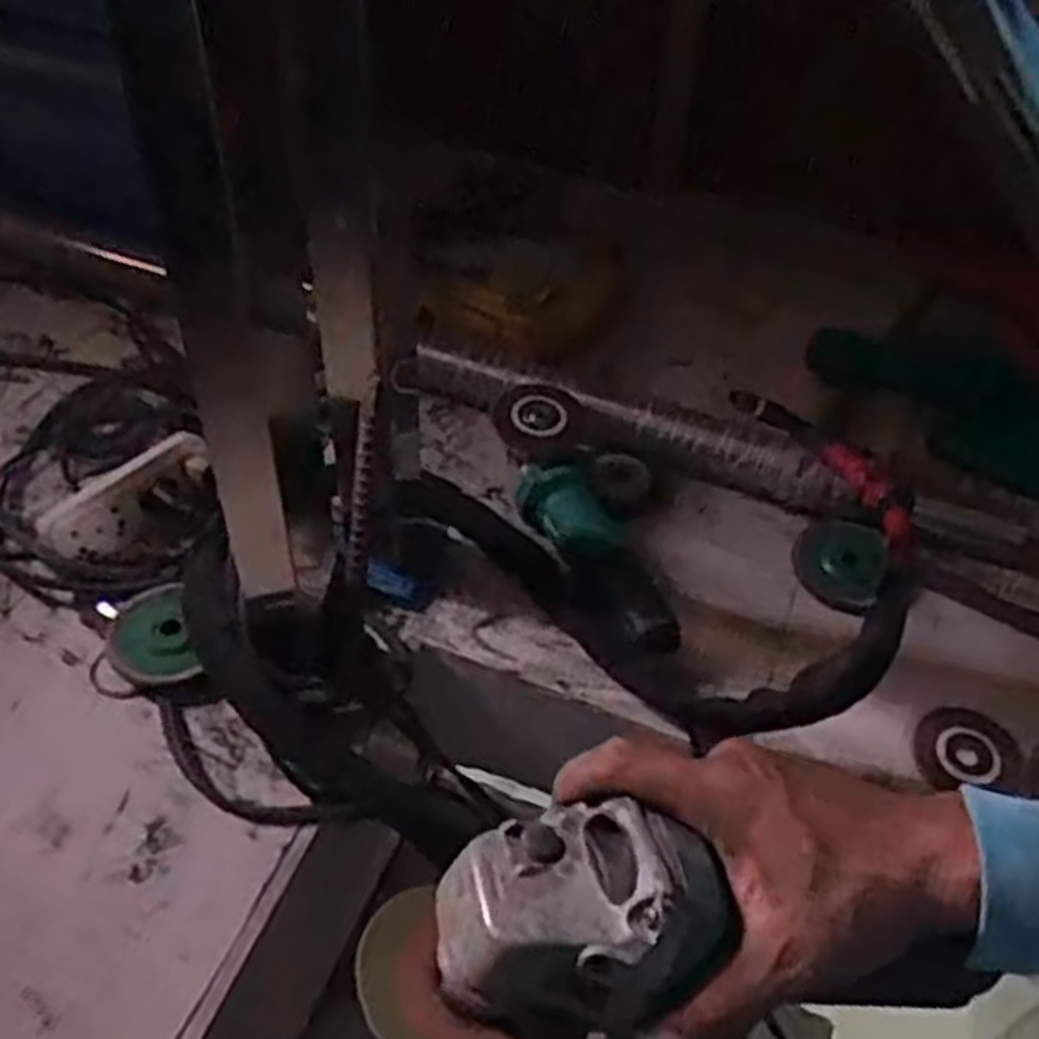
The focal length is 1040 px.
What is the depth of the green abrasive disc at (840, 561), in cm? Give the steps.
Edges: (791, 563), (890, 563)
Physical span ≈ 9.1 cm
Span in the image = 890 − 791 = 99 px
Depth = focal length × physical span ÷ span in the image = 1040 × 9.1 ÷ 99 = 95.6 cm
